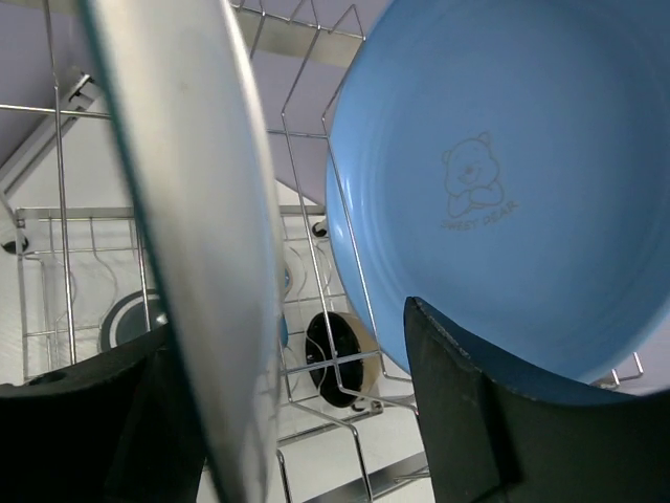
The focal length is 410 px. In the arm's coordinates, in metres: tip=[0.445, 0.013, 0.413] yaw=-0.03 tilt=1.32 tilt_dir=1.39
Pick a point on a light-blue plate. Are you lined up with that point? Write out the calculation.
Light-blue plate: at (500, 128)
Going straight down, the gripper lands at: (159, 384)
Gap right in the image ≈ 0.071 m
Gap up in the image ≈ 0.081 m
Image right, in the arm's axes = (cos(yaw), sin(yaw)) = (cos(-0.03), sin(-0.03)) = (1.000, -0.030)
Image up, in the arm's axes = (-sin(yaw), cos(yaw)) = (0.030, 1.000)
Move = gap right × image right + gap up × image up = 0.071 × (1.000, -0.030) + 0.081 × (0.030, 1.000) = (0.073, 0.079) m
New position = tip + move = (0.445, 0.013) + (0.073, 0.079) = (0.518, 0.092) m
Distance to move = √(0.073² + 0.079²) = 0.108 m
Lined up (within 0.02 m)? 0.108 ≥ 0.02, so no
